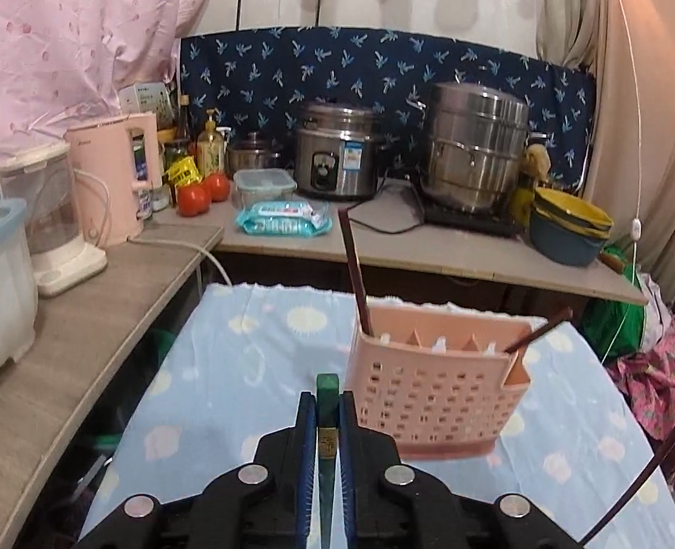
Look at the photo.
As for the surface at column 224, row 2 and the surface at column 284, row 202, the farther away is the surface at column 224, row 2.
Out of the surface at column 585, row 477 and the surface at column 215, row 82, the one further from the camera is the surface at column 215, row 82.
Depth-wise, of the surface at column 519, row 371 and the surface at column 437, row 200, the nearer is the surface at column 519, row 371.
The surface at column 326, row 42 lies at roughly 103.1 centimeters from the camera.
